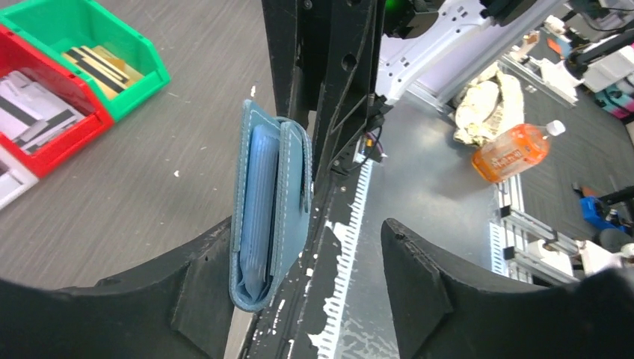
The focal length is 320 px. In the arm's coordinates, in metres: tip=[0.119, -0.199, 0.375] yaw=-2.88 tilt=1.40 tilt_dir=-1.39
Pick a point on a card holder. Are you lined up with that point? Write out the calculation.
Card holder: at (274, 179)
Where the gripper would land if lowered vertically: (210, 314)
Error right in the image ~ -0.024 m (measured parallel to the ground, though from here the point appears right of the landing spot)
Error up in the image ~ 0.006 m
Image right, in the arm's axes = (cos(yaw), sin(yaw)) = (cos(-2.88), sin(-2.88)) = (-0.966, -0.259)
Image up, in the arm's axes = (-sin(yaw), cos(yaw)) = (0.259, -0.966)
Move = error right * image right + error up * image up = -0.024 * (-0.966, -0.259) + 0.006 * (0.259, -0.966) = (0.025, 0.000) m
Goal = tip + move = (0.119, -0.199) + (0.025, 0.000) = (0.144, -0.199) m
Length of the move = sqrt(0.025**2 + 0.000**2) = 0.025 m
Lined up (within 0.02 m)? 0.025 >= 0.02, so no
